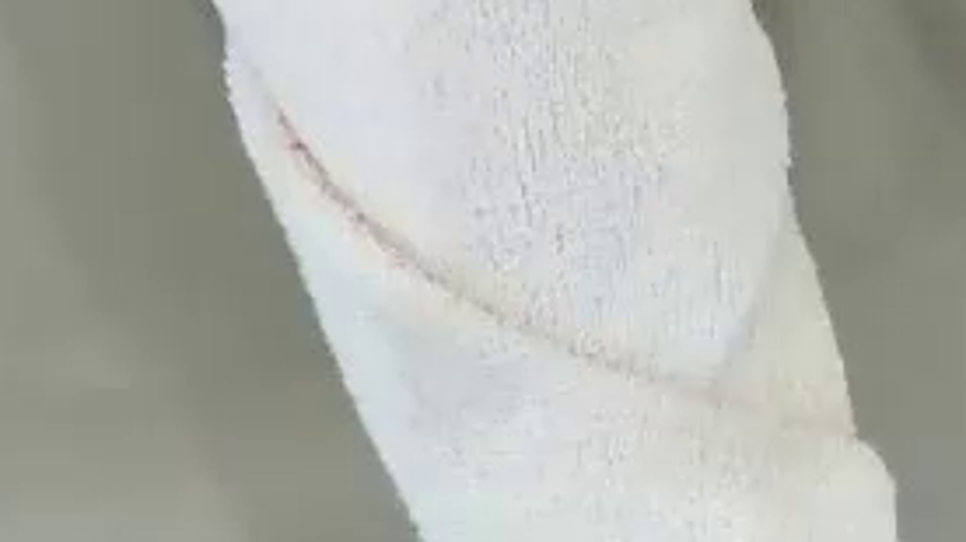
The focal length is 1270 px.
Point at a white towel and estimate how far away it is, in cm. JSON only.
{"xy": [502, 75], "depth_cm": 15.7}
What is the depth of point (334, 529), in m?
0.25
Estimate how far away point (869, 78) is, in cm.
22.4
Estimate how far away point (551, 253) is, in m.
0.17
